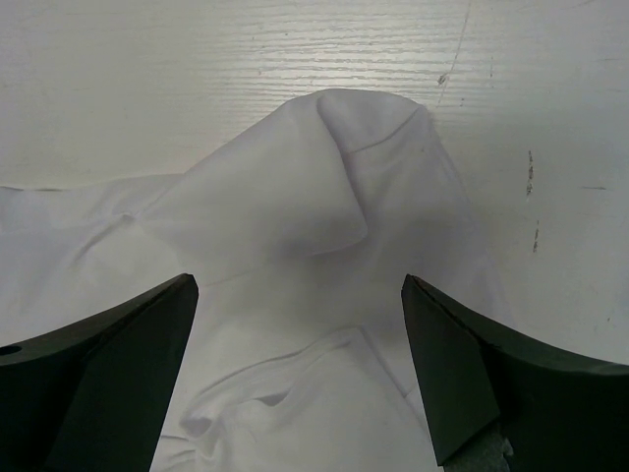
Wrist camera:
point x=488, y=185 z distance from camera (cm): 20
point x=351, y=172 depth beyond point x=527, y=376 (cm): 15
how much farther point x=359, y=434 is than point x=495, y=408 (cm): 19
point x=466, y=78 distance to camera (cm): 19
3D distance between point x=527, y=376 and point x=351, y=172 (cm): 16
